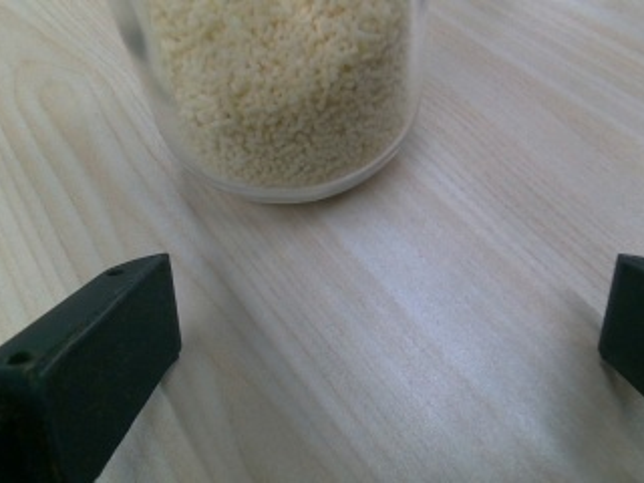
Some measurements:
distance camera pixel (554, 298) approximately 131 millimetres
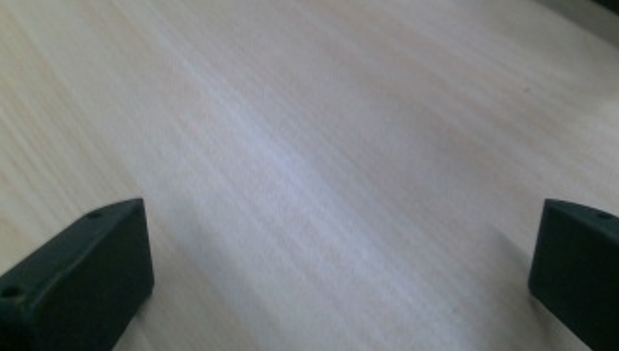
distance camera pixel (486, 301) approximately 114 millimetres
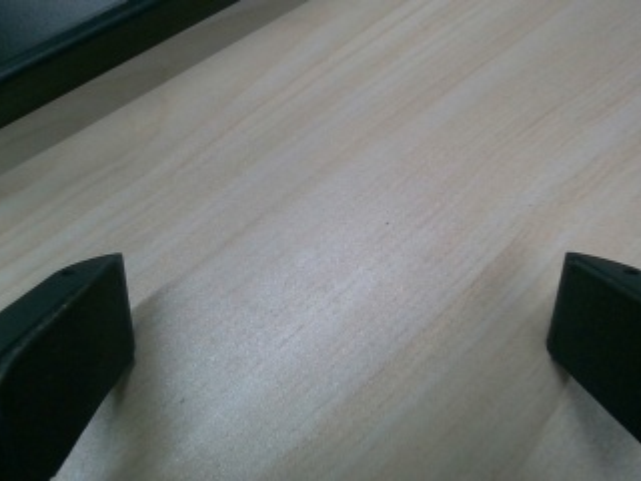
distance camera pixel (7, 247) approximately 126 millimetres
